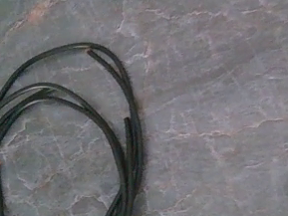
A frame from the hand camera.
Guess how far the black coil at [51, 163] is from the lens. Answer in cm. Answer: About 24.0 cm.
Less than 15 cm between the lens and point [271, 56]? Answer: No.
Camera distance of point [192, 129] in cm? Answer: About 21.1 cm.
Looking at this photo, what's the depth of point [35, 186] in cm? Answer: About 24.2 cm.
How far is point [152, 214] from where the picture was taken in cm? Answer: About 21.0 cm.
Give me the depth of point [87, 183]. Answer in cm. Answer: About 22.9 cm.
